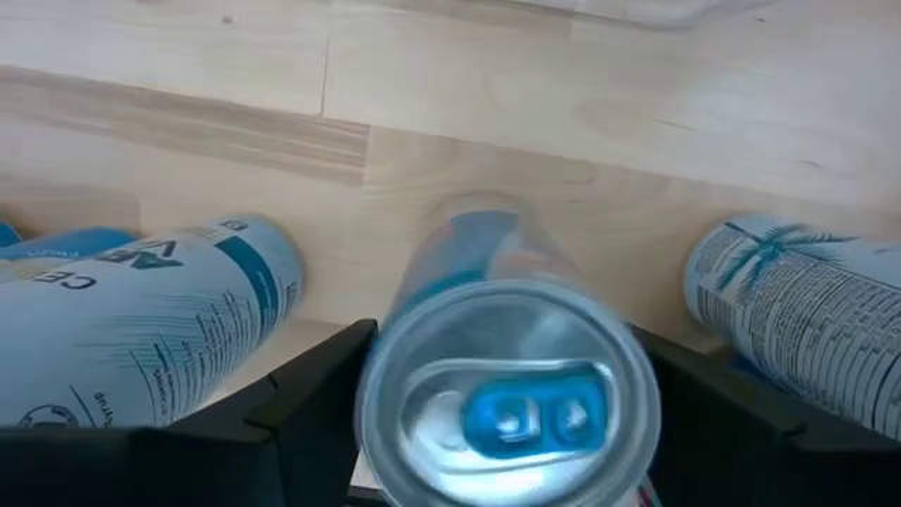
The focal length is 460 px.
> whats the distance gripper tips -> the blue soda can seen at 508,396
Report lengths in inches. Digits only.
1.2
